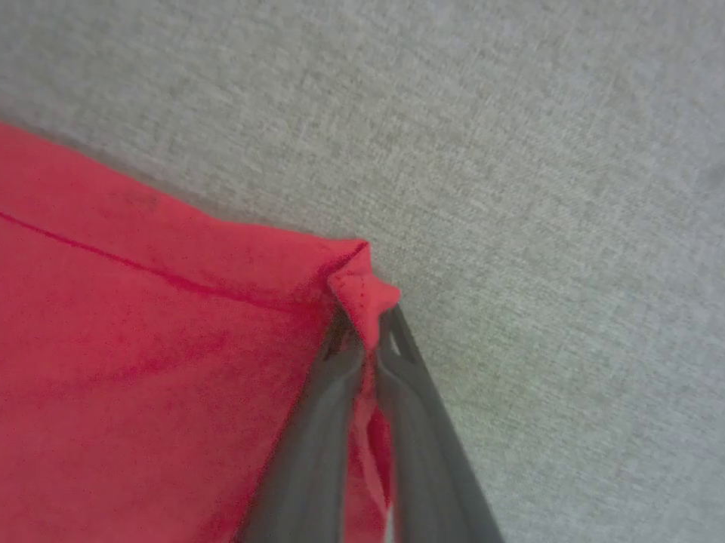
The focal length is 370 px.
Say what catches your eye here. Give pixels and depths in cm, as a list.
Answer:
- red knit garment (68,323): 8.2 cm

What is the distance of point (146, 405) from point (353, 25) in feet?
0.34

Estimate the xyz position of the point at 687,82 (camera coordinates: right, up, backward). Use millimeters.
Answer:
(95, 55, -106)

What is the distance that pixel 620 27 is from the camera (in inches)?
3.96

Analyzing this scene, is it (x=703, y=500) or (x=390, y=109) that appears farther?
(x=703, y=500)

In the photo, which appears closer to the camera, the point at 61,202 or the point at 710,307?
the point at 61,202

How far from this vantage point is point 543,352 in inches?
4.22

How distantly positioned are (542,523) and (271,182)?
129 millimetres

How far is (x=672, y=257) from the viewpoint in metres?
0.11

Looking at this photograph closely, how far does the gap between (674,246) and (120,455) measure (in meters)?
0.16

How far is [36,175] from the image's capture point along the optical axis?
0.08 metres

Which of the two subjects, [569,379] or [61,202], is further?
[569,379]

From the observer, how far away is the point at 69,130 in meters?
0.08

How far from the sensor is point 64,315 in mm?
82

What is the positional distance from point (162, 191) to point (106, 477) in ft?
0.24

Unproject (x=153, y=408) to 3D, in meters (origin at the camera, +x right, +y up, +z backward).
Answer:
(-0.051, -0.033, -0.089)

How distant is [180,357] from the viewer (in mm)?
89

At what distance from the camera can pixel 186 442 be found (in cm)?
9.2
